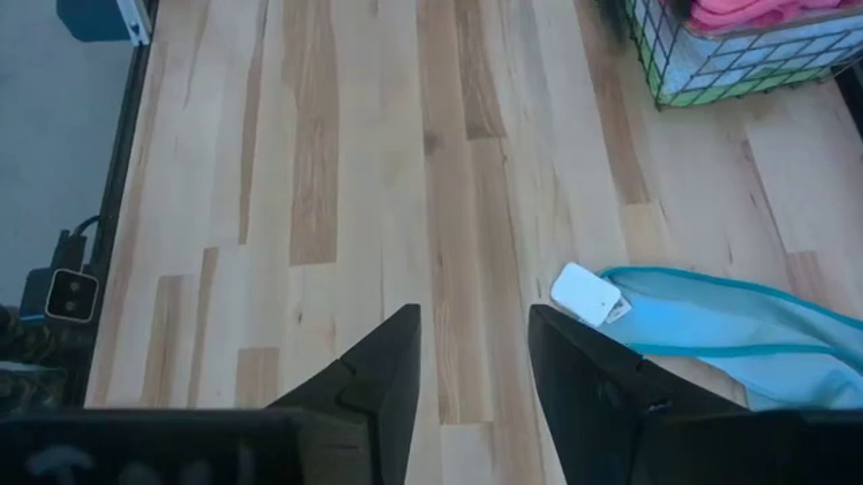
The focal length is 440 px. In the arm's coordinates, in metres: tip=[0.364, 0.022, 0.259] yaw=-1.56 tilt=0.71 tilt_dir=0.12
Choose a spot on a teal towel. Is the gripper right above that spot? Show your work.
Teal towel: pixel (713, 330)
Going straight down, the gripper lands at: (476, 378)
Offset right in the image ≈ 0.184 m
Offset up in the image ≈ 0.034 m
Image right, in the arm's axes = (cos(yaw), sin(yaw)) = (cos(-1.56), sin(-1.56)) = (0.011, -1.000)
Image up, in the arm's axes = (-sin(yaw), cos(yaw)) = (1.000, 0.011)
Move = offset right × image right + offset up × image up = 0.184 × (0.011, -1.000) + 0.034 × (1.000, 0.011) = (0.036, -0.184) m
Target = tip + move = (0.364, 0.022) + (0.036, -0.184) = (0.400, -0.162) m
Length of the move = √(0.036² + (-0.184)²) = 0.187 m
Lined up (within 0.02 m)? 0.187 ≥ 0.02, so no
